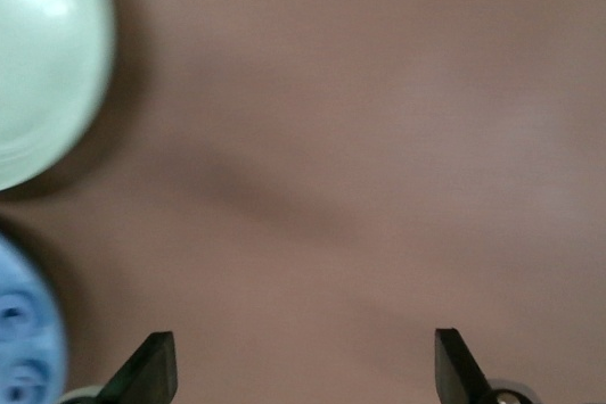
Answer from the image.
Query: How far in the gripper's pointing direction does the green plate at <25, 49> lie beyond the fingertips? Reply in plain English.
Result: The green plate at <25, 49> lies ahead of the gripper tips, along the gripper axis, by 4.4 inches.
Query: how far sideways is the green plate at <25, 49> from the tool tip
Reply in plain English.
Result: The left/right displacement of the green plate at <25, 49> relative to the tool tip is 6.7 inches to the left.
Query: How far left or right should I steer the arm to line up with the blue plate at <14, 265>? Reply in plain English.
Result: Laterally, the blue plate at <14, 265> lies away from the gripper tips by 7.6 inches to the left.
Query: Self-check: in my camera frame, up or down to aim at the green plate at <25, 49>? Reply in plain English.
Result: For pointing at the green plate at <25, 49>, the required shift in the wrist image is up.
Query: how far ahead along the gripper direction is the blue plate at <14, 265>
Reply in plain English.
Result: The approach-axis offset between the TCP and the blue plate at <14, 265> is 4.5 inches.
